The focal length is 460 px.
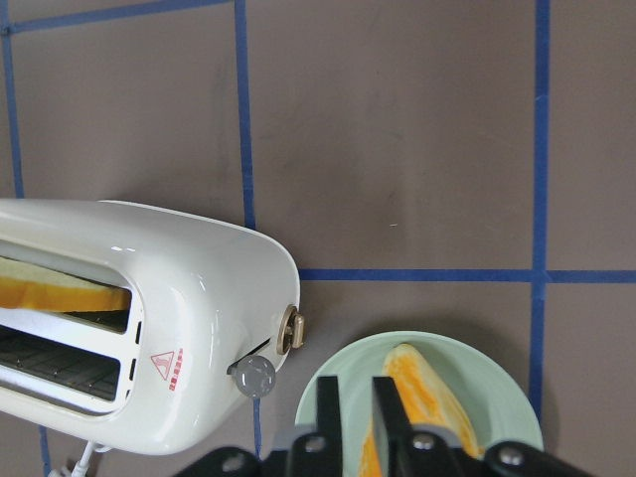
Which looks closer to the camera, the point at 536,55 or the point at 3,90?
the point at 536,55

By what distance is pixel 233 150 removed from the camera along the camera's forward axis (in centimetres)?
40.4

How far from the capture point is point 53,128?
44.2 cm

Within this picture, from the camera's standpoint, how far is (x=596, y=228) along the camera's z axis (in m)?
0.34

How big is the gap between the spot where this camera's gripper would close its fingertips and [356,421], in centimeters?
26.4

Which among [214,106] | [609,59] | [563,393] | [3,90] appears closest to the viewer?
[609,59]

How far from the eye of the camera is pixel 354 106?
1.233 feet

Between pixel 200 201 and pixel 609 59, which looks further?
pixel 200 201

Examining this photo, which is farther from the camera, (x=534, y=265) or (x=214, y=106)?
(x=214, y=106)

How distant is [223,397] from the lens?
260mm

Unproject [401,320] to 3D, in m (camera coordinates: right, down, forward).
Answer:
(0.069, 0.067, 0.387)

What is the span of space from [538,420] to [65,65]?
52.1cm

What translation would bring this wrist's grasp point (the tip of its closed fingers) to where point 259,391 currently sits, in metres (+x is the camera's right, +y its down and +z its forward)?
(-0.045, 0.026, 0.096)

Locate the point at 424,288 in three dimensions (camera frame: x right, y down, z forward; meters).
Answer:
(0.087, 0.040, 0.379)

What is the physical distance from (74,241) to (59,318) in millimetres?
47

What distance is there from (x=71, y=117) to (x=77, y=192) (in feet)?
0.23

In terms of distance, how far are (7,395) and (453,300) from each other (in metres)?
0.32

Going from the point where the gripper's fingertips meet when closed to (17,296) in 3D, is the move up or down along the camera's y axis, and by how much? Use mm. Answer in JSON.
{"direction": "up", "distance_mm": 31}

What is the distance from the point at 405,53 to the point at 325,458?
1.081ft

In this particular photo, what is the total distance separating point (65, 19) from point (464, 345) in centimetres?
45.5

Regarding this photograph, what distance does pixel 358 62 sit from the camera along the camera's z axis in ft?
1.22

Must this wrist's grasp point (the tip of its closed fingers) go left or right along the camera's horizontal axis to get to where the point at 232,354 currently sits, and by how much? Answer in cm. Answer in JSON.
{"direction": "left", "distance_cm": 6.1}

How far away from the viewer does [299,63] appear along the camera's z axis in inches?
15.04

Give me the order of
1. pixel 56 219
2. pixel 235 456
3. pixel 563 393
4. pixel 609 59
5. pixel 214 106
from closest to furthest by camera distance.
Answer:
pixel 235 456
pixel 56 219
pixel 609 59
pixel 563 393
pixel 214 106

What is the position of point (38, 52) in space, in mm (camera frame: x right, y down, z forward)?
(-267, -179, 436)

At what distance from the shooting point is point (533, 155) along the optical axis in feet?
1.15

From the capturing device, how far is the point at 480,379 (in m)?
0.37
